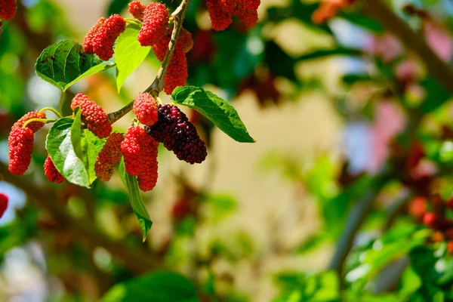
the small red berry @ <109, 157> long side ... 2 cm
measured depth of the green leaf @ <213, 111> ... 33 cm
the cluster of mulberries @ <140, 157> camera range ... 32 cm
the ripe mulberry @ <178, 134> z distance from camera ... 33 cm
